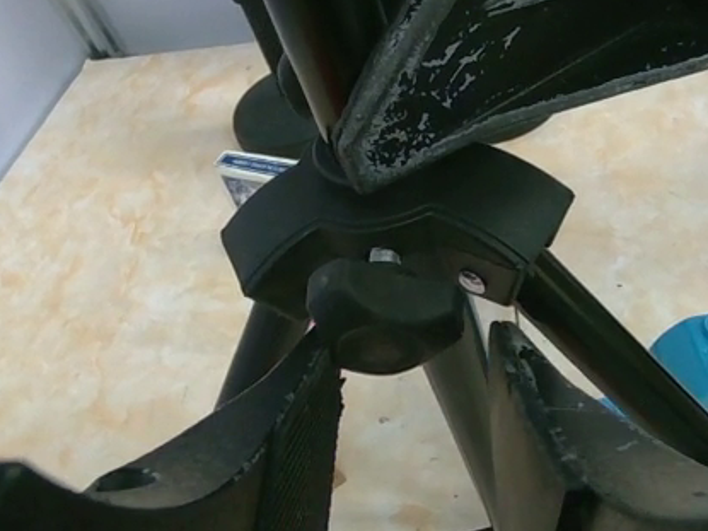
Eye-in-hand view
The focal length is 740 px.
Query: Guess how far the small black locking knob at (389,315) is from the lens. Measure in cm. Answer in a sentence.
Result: Its depth is about 12.5 cm.
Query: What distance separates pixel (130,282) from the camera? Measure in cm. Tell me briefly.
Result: Somewhere near 53.1 cm.
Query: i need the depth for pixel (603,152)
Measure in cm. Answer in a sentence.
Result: It's 47.4 cm away.
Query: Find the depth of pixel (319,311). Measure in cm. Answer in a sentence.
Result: The camera is 13.0 cm from pixel (319,311).
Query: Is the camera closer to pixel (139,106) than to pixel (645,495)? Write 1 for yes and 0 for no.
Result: 0
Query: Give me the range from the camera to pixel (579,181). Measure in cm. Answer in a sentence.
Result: The camera is 46.4 cm from pixel (579,181).
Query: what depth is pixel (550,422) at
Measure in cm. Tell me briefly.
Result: Roughly 9.2 cm from the viewpoint.
